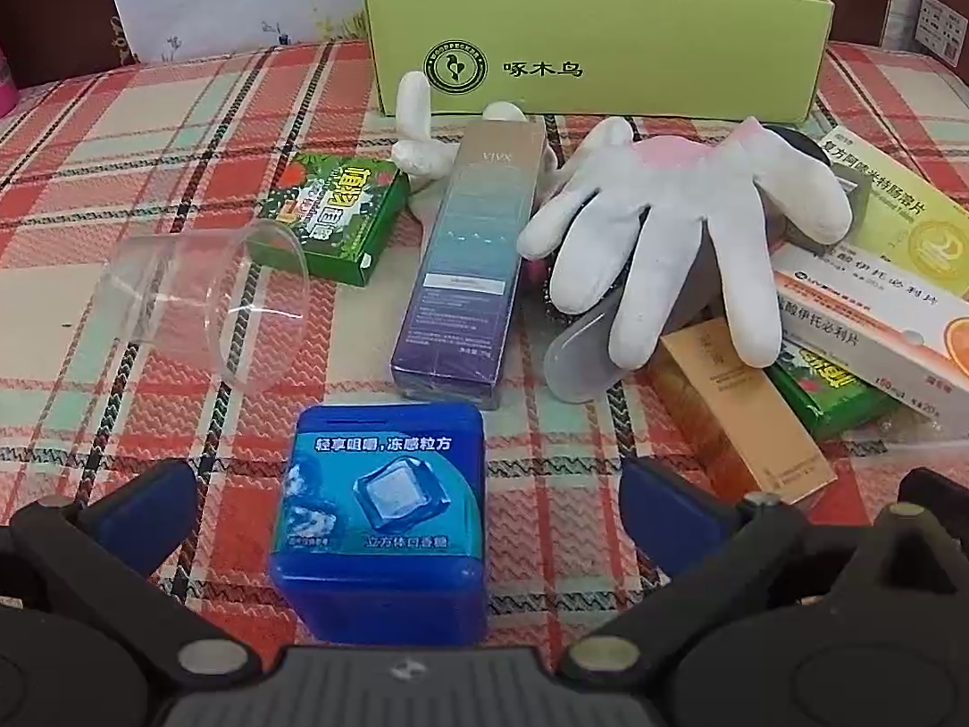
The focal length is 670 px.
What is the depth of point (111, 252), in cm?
33.2
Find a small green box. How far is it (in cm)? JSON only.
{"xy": [332, 212], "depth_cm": 30.4}
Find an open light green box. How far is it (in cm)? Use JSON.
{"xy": [596, 24], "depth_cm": 34.0}
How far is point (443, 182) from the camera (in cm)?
32.3
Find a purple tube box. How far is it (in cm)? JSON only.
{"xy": [468, 261], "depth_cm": 26.5}
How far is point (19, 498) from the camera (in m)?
0.226
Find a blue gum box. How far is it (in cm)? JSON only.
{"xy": [383, 511], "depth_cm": 16.1}
